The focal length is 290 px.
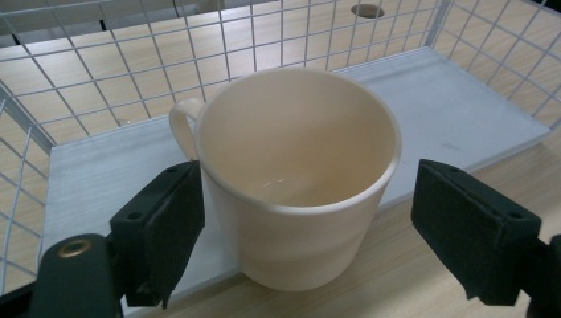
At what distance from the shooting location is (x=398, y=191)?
0.677 ft

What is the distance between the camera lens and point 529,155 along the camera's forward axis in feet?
0.825

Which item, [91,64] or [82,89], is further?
[91,64]

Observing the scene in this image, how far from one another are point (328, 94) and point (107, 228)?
163 mm

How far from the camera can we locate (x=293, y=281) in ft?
0.464

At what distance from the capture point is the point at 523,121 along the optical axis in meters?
0.257

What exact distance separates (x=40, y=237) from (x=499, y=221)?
23.8cm

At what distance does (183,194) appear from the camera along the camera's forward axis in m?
0.083

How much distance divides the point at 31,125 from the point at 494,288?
0.289 m

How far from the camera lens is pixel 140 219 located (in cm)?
6.4

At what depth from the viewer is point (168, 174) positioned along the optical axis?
88 millimetres

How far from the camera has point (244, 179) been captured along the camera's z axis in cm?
18.2

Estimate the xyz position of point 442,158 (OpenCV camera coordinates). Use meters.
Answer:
(0.129, -0.001, 0.227)

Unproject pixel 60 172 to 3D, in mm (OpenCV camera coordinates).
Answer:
(-166, 10, 214)

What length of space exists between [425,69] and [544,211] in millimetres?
170

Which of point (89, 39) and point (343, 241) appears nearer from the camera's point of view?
point (343, 241)

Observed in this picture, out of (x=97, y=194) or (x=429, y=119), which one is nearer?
(x=97, y=194)

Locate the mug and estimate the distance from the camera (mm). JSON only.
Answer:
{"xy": [298, 179], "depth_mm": 197}
